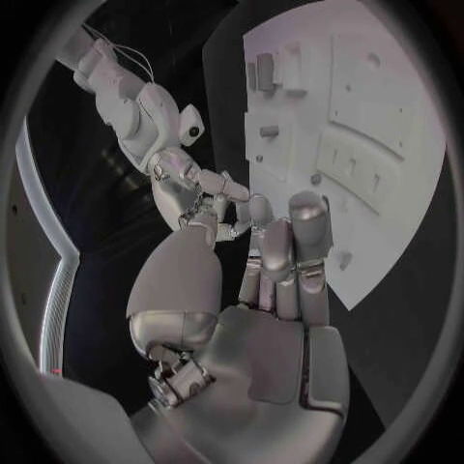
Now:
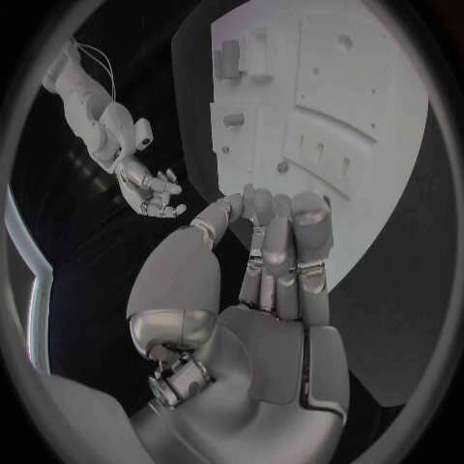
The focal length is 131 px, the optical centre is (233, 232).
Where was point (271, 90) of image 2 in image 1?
[305, 104]
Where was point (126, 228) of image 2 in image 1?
[154, 226]
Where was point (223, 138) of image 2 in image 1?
[257, 148]
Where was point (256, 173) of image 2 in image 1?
[289, 184]
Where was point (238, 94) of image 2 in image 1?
[272, 106]
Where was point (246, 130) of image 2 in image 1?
[281, 141]
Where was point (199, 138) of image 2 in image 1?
[232, 146]
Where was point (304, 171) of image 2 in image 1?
[336, 185]
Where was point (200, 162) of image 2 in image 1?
[232, 169]
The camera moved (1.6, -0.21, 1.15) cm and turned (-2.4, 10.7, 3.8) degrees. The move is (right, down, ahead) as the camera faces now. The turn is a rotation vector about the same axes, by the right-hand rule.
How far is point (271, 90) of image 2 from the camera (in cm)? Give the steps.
Match in image 1: (305, 104)
Lens distortion: too large to triangulate
Depth by eye ≈ 14.8 cm
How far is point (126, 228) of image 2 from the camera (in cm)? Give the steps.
Match in image 1: (154, 226)
Lens distortion: too large to triangulate
Depth by eye ≈ 95.4 cm
